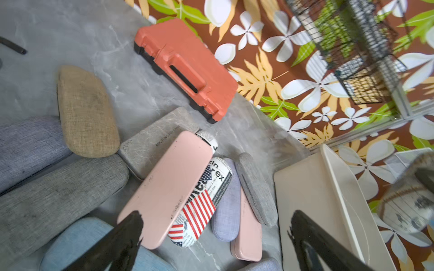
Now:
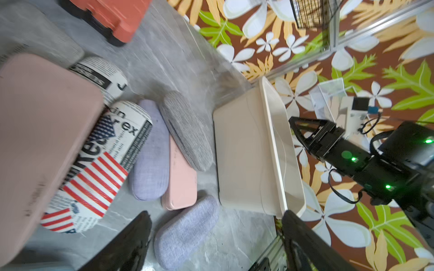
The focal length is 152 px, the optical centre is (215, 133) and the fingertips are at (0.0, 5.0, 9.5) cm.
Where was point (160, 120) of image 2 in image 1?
[235, 174]
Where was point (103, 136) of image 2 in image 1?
[205, 178]
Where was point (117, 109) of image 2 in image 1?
[213, 162]
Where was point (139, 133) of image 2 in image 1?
[225, 180]
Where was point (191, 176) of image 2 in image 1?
[257, 229]
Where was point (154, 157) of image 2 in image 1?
[230, 202]
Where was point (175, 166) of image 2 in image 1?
[244, 215]
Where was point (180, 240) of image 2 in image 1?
out of view
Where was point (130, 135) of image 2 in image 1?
[219, 180]
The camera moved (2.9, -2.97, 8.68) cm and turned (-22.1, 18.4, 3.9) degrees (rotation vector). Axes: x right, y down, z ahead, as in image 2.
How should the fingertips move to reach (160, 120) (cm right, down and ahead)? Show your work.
In image 1: (235, 174)
Lens distortion: small
Without the rotation = (235, 174) rotated by (22.1, -18.4, -3.9) degrees = (186, 114)
Disparity in x = 186 - 160 = 26 px
Pixels from centre = 186 - 215 = -29 px
Depth = (focal length × move right - pixels from centre × move ahead) / disparity = (152 × 2.9 - (-29) × 8.68) / 26 = (440.8 - (-251.72)) / 26 = 692.52 / 26 = 26.6 cm
Right of the camera ≈ -9.8 cm
Down from the camera ≈ -2.2 cm
Offset = (right, down, depth) - fingertips = (-9.8, -2.2, 26.6) - (0.0, 5.0, 9.5) = (-9.8, -7.2, 17.1) cm
Is that point where the fingertips would close? no
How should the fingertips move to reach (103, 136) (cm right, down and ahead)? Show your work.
In image 1: (205, 178)
Lens distortion: small
Without the rotation = (205, 178) rotated by (22.1, -18.4, -3.9) degrees = (155, 121)
Disparity in x = 155 - 103 = 52 px
Pixels from centre = 155 - 215 = -60 px
Depth = (focal length × move right - pixels from centre × move ahead) / disparity = (152 × 2.9 - (-60) × 8.68) / 52 = (440.8 - (-520.8)) / 52 = 961.6 / 52 = 18.5 cm
Right of the camera ≈ -13.7 cm
Down from the camera ≈ 0.2 cm
Offset = (right, down, depth) - fingertips = (-13.7, 0.2, 18.5) - (0.0, 5.0, 9.5) = (-13.7, -4.8, 9.0) cm
Is that point where the fingertips would close? no
